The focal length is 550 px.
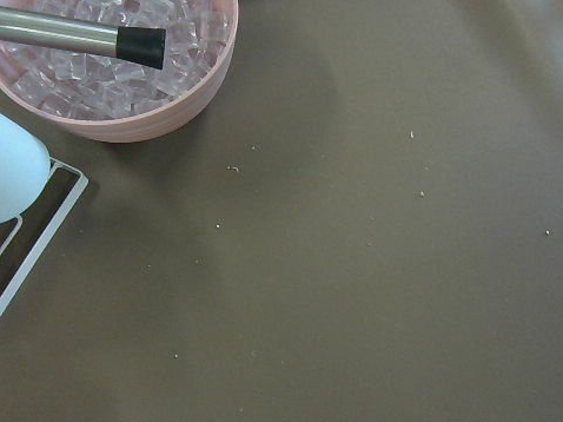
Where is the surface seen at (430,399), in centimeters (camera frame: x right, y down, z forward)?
(11.6, 14.7, 42.0)

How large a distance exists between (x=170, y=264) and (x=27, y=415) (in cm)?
15.2

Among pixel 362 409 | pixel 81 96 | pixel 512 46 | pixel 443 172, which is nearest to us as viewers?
pixel 362 409

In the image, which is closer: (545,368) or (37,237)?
(545,368)

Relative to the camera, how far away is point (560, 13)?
1.791ft

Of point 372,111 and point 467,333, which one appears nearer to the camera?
point 467,333

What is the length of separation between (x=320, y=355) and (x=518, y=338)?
162mm

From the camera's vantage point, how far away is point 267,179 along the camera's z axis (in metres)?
0.489

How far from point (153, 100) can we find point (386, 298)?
25.3 cm

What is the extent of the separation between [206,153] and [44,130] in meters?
0.149

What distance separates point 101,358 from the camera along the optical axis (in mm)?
440

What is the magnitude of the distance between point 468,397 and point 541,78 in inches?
12.30

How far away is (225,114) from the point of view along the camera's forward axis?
0.514 m

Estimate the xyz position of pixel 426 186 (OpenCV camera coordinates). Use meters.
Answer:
(0.130, -0.022, 0.483)

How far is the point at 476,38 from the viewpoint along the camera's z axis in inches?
21.16

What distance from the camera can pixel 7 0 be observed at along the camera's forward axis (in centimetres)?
45.6

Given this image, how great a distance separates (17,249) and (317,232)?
25.0 centimetres

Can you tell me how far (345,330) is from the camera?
0.441 m

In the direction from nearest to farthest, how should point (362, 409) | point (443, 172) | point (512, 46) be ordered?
point (362, 409) → point (443, 172) → point (512, 46)

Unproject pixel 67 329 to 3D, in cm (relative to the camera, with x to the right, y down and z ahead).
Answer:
(-16.9, 9.4, 44.8)

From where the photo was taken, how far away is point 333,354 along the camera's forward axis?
435 mm

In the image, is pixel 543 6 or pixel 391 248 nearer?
pixel 391 248

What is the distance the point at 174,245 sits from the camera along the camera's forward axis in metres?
0.470
